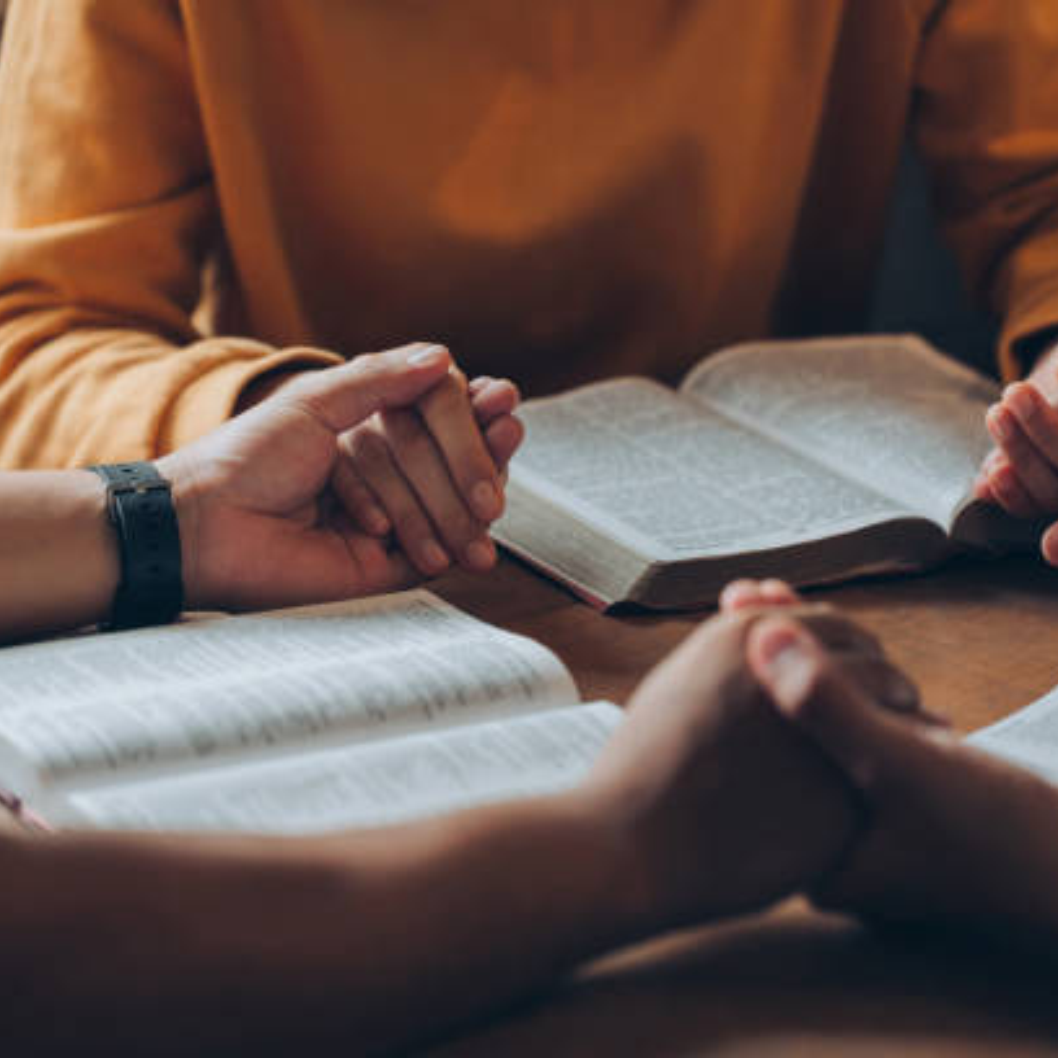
Which is nearest the camera out of the open book at (x=755, y=473) and the wristwatch? Reply in plain English.
Answer:
The wristwatch, I think.
How wide does the hand have to open to take the wristwatch? Reply in plain English.
Answer:
I'd say 2.2cm.
I'd like to know the distance between the open book at (x=755, y=473) and the wristwatch at (x=143, y=545). Reply in plain English.
Answer:
My estimate is 27.0cm.
